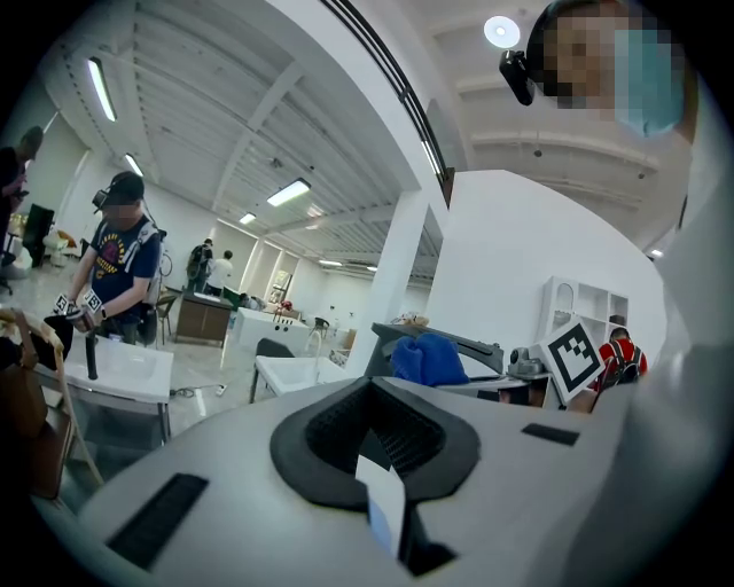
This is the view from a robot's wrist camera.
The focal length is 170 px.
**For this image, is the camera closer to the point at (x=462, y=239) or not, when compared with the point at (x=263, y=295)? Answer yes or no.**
yes

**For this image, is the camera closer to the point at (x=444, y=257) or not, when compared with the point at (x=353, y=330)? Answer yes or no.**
yes

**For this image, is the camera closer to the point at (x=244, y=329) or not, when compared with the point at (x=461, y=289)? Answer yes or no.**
no

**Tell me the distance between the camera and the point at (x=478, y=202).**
Depth: 211 cm.

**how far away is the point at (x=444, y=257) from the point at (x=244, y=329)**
Close to 339 cm.

